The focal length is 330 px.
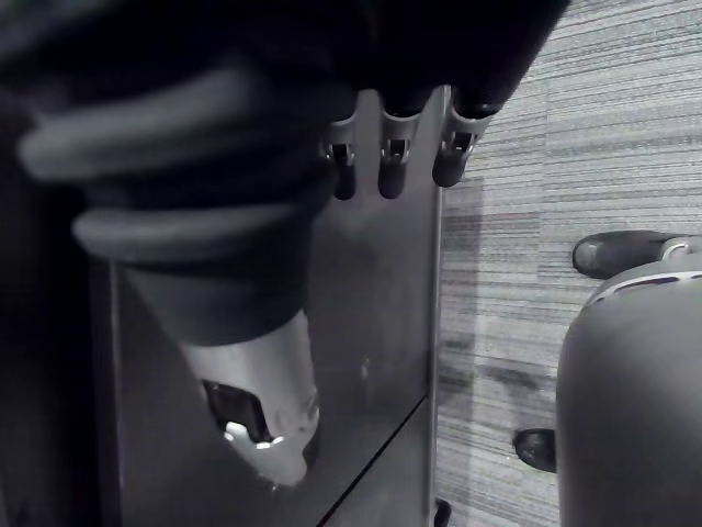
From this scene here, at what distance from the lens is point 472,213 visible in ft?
1.91

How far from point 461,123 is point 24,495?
0.535 feet

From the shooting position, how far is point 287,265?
0.06 m

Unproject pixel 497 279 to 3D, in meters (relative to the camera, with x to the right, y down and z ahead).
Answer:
(0.265, 0.006, 0.563)

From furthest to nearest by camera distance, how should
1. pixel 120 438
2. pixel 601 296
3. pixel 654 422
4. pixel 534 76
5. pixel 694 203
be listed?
pixel 534 76 → pixel 694 203 → pixel 601 296 → pixel 654 422 → pixel 120 438

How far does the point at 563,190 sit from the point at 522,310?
19.6 centimetres

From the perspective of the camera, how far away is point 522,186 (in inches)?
21.36

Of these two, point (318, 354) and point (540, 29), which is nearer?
point (540, 29)

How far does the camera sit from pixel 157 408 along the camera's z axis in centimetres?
9.8

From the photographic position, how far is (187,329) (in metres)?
0.06

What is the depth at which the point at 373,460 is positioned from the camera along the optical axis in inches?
11.21

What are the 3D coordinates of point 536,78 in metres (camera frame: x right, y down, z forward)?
(0.314, -0.315, 0.532)

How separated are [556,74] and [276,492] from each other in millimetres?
663

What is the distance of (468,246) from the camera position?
584mm

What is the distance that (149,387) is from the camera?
95mm

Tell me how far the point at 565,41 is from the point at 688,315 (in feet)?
1.86

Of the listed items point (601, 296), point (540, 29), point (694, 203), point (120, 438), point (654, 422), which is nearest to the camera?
point (540, 29)

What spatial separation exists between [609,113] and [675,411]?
1.773ft

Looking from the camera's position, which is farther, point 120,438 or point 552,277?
point 552,277

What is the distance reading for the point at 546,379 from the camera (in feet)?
1.74

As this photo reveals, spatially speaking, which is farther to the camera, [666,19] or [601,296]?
[666,19]

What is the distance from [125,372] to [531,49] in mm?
127

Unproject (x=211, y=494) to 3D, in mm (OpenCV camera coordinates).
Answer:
(-49, 83, 126)
